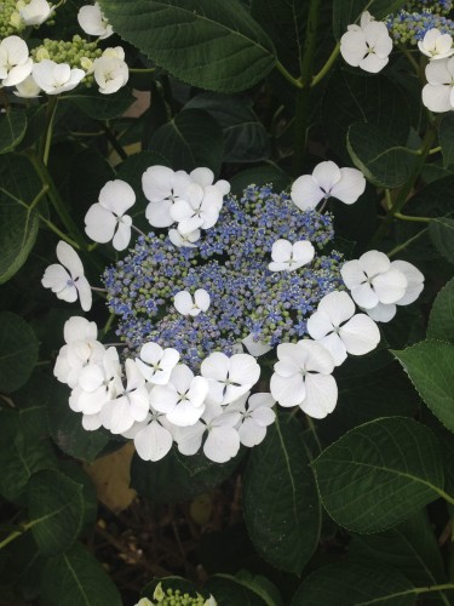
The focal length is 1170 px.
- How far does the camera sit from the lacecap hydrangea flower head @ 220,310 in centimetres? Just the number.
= 59
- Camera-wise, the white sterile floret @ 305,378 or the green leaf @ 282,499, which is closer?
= white sterile floret
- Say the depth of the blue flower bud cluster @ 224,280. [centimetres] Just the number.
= 59
